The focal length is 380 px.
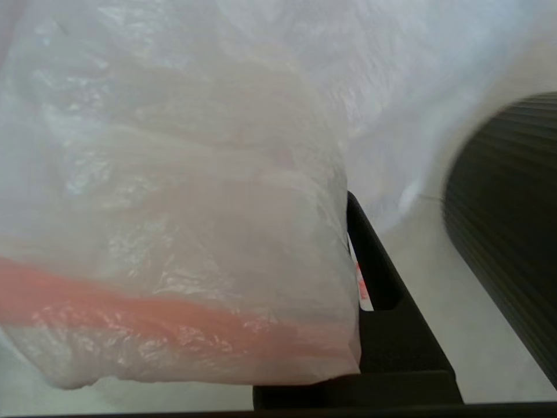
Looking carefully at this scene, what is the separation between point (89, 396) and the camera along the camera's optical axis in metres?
0.488

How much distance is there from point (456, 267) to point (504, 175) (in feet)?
0.509

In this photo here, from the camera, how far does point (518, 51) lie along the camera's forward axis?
329 millimetres

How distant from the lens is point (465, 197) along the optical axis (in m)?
0.326

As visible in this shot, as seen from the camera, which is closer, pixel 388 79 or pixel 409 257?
pixel 388 79

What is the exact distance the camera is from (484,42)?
32.9 centimetres

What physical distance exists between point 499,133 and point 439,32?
9.8cm

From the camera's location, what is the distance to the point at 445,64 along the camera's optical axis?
0.322 m

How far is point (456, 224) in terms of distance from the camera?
0.350m

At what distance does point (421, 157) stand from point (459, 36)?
0.352ft

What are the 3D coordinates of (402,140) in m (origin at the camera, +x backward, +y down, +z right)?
(-0.341, -0.062, 0.112)

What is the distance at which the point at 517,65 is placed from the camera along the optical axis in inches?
13.11

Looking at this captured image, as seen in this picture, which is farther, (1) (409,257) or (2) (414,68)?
(1) (409,257)

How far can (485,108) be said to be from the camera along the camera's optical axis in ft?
1.144

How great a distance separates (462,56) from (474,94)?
38 millimetres

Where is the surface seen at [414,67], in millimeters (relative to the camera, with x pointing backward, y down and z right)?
(-307, -116, 111)

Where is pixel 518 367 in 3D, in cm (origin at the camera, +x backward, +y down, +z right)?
(-44.9, 19.4, 29.4)

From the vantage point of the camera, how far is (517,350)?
441 mm

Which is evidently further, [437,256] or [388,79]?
[437,256]

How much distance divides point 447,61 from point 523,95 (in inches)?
3.25

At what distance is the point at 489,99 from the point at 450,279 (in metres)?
0.191
